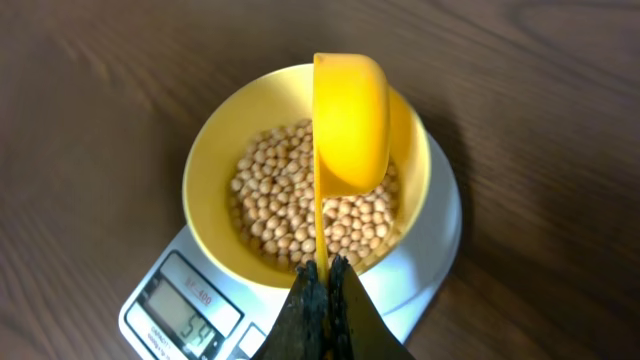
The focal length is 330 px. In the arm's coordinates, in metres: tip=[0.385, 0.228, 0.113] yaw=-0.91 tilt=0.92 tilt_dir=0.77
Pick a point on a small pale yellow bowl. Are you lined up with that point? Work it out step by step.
Small pale yellow bowl: pixel (270, 104)
Where the gripper would land if lowered straight down: (344, 323)
Gap right in the picture ≈ -0.034 m
Gap up in the picture ≈ 0.110 m
Picture right, in the arm's axes = (cos(yaw), sin(yaw)) = (cos(-0.91), sin(-0.91)) = (0.614, -0.790)
Picture up, in the arm's axes = (-sin(yaw), cos(yaw)) = (0.790, 0.614)
Move = gap right × picture right + gap up × picture up = -0.034 × (0.614, -0.790) + 0.110 × (0.790, 0.614) = (0.066, 0.094) m
Goal = tip + move = (0.385, 0.228) + (0.066, 0.094) = (0.451, 0.322) m
Length of the move = √(0.066² + 0.094²) = 0.115 m
Lined up (within 0.02 m)? 0.115 ≥ 0.02, so no
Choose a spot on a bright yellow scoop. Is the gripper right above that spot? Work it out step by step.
Bright yellow scoop: pixel (350, 80)
Where the gripper would land if lowered straight down: (344, 323)
Gap right in the picture ≈ 0.013 m
Gap up in the picture ≈ 0.074 m
Picture right, in the arm's axes = (cos(yaw), sin(yaw)) = (cos(-0.91), sin(-0.91)) = (0.614, -0.790)
Picture up, in the arm's axes = (-sin(yaw), cos(yaw)) = (0.790, 0.614)
Move = gap right × picture right + gap up × picture up = 0.013 × (0.614, -0.790) + 0.074 × (0.790, 0.614) = (0.066, 0.035) m
Goal = tip + move = (0.385, 0.228) + (0.066, 0.035) = (0.451, 0.263) m
Length of the move = √(0.066² + 0.035²) = 0.075 m
Lined up (within 0.02 m)? 0.075 ≥ 0.02, so no
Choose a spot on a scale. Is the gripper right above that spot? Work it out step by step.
Scale: pixel (196, 316)
Where the gripper would land if lowered straight down: (344, 323)
Gap right in the picture ≈ -0.089 m
Gap up in the picture ≈ 0.002 m
Picture right, in the arm's axes = (cos(yaw), sin(yaw)) = (cos(-0.91), sin(-0.91)) = (0.614, -0.790)
Picture up, in the arm's axes = (-sin(yaw), cos(yaw)) = (0.790, 0.614)
Move = gap right × picture right + gap up × picture up = -0.089 × (0.614, -0.790) + 0.002 × (0.790, 0.614) = (-0.053, 0.072) m
Goal = tip + move = (0.385, 0.228) + (-0.053, 0.072) = (0.332, 0.300) m
Length of the move = √((-0.053)² + 0.072²) = 0.089 m
Lined up (within 0.02 m)? 0.089 ≥ 0.02, so no
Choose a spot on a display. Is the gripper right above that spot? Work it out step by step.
Display: pixel (176, 313)
Where the gripper would land if lowered straight down: (344, 323)
Gap right in the picture ≈ -0.103 m
Gap up in the picture ≈ 0.004 m
Picture right, in the arm's axes = (cos(yaw), sin(yaw)) = (cos(-0.91), sin(-0.91)) = (0.614, -0.790)
Picture up, in the arm's axes = (-sin(yaw), cos(yaw)) = (0.790, 0.614)
Move = gap right × picture right + gap up × picture up = -0.103 × (0.614, -0.790) + 0.004 × (0.790, 0.614) = (-0.060, 0.084) m
Goal = tip + move = (0.385, 0.228) + (-0.060, 0.084) = (0.325, 0.312) m
Length of the move = √((-0.060)² + 0.084²) = 0.103 m
Lined up (within 0.02 m)? 0.103 ≥ 0.02, so no
